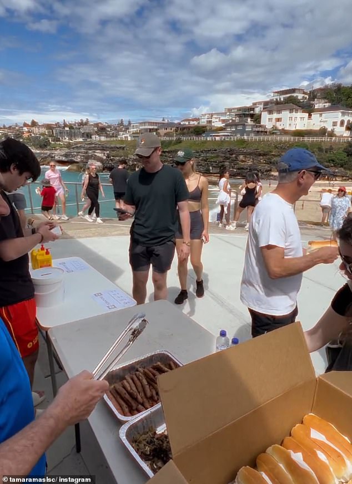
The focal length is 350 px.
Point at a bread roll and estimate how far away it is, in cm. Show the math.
Position in the image: (321, 449)
Endpoints: (293, 427), (347, 472)
Size in pixels = sqrt((347 - 293)**2 + (472 - 427)**2) = 70 px
Actual size ~ 17.9 cm
Depth = focal length * actual size / size in pixels = 350 * 17.9 / 70 = 89.5 cm
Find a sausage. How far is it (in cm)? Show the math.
Position in the image: (140, 391)
Endpoints: (132, 373), (147, 408)
Size in pixels = sqrt((147 - 132)**2 + (408 - 373)**2) = 38 px
Actual size ~ 12.4 cm
Depth = focal length * actual size / size in pixels = 350 * 12.4 / 38 = 114.2 cm
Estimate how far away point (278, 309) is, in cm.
152.7
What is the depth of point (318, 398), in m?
0.989
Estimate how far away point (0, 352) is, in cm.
80.6
